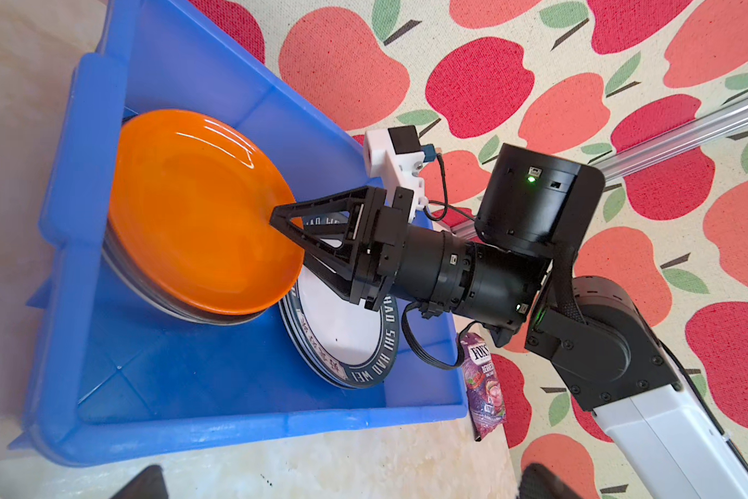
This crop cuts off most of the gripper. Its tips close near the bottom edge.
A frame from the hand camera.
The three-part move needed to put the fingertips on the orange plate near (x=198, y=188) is 10.6 cm left, 1.8 cm up and 21.0 cm forward.
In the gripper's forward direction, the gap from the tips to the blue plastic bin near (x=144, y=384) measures 11.7 cm.
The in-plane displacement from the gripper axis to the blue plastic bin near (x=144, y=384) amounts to 12.5 cm left and 7.5 cm down.
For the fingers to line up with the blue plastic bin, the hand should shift 12.5 cm left.
